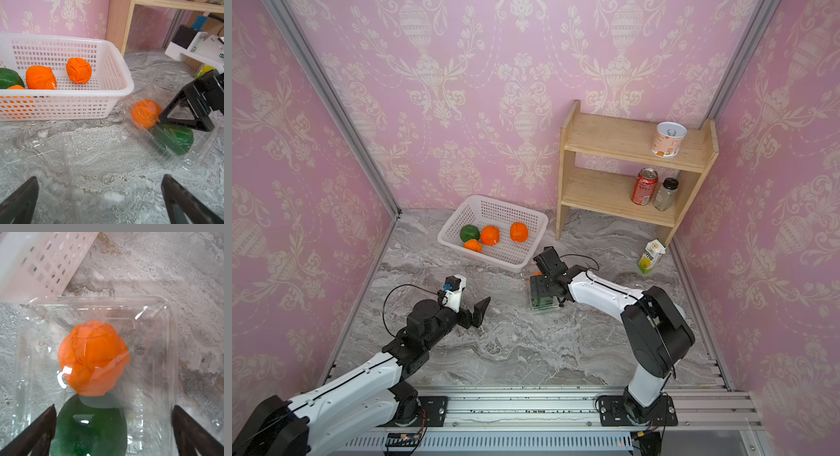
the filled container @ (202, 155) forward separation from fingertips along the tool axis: 5.5 inches
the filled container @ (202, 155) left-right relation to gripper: Right
